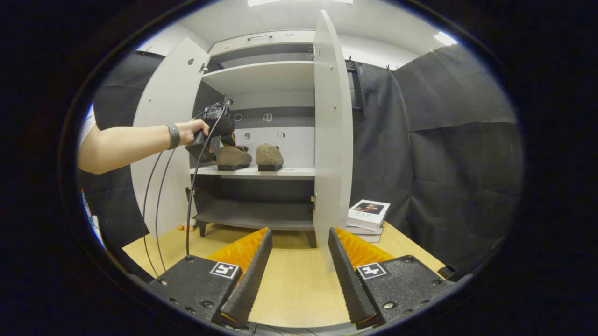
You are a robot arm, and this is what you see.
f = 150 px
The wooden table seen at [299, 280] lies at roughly 0.324 meters from the camera.
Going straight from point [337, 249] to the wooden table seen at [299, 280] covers 0.367 meters.
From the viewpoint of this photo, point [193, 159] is 0.478 meters away.
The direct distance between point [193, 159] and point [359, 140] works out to 0.949 meters.
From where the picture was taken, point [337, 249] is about 0.101 meters away.
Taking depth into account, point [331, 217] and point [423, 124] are 1.040 meters apart.
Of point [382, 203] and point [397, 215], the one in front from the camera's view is point [382, 203].
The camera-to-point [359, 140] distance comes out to 0.928 meters.
